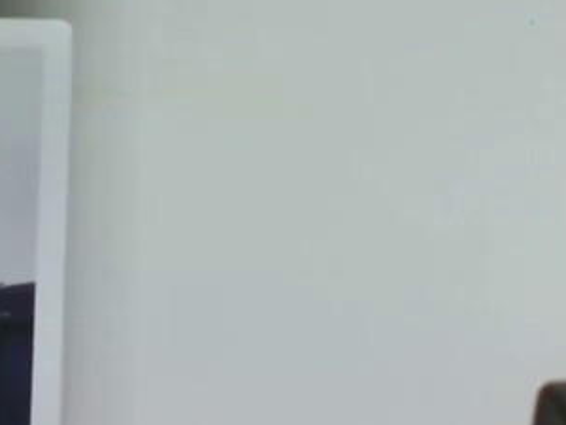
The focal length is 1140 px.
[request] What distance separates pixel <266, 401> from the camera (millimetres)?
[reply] 344 mm
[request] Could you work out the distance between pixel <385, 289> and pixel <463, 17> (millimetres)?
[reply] 95 mm
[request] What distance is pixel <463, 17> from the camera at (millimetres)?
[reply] 382 mm
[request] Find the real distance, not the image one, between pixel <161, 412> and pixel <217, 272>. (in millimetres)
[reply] 45 mm
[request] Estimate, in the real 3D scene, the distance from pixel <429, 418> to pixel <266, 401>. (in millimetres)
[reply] 49 mm
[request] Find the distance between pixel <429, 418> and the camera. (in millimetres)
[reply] 352 mm
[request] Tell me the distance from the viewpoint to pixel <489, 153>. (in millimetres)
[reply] 373 mm
